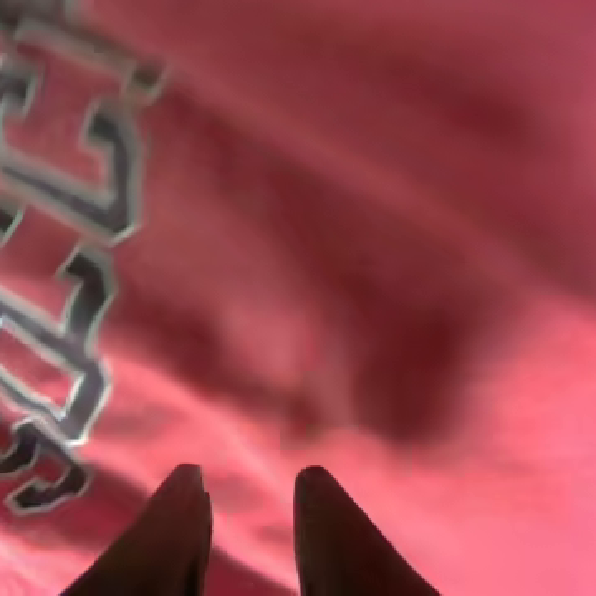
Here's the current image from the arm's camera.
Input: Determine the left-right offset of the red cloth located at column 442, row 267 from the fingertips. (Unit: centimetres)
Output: 3.5 cm right.
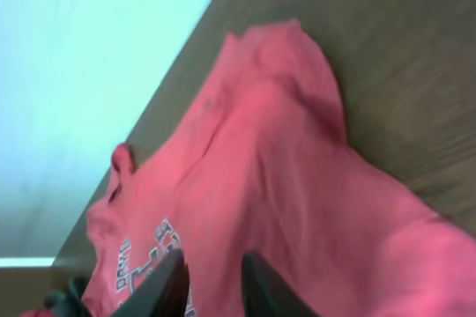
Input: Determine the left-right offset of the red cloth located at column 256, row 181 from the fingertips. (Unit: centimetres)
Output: 4.2 cm right.
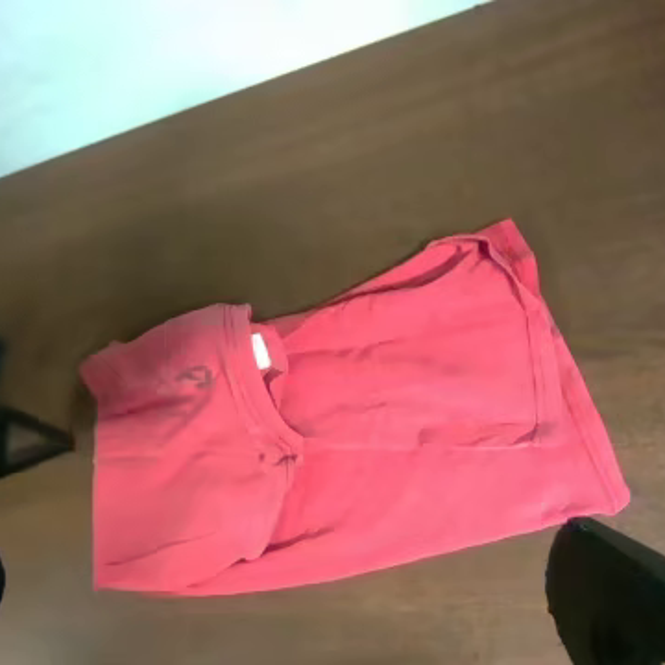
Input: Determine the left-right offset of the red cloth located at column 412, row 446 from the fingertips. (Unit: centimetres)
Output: 12.0 cm right.
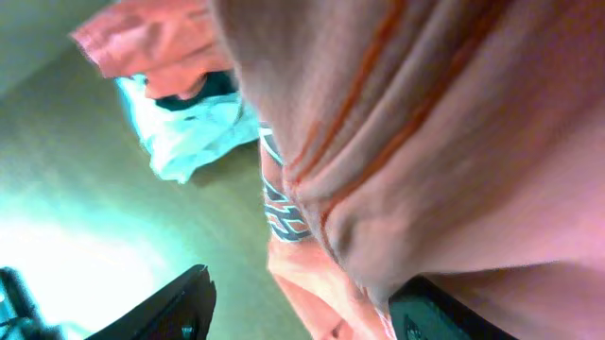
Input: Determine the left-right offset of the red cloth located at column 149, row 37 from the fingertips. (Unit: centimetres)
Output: 16.8 cm left.
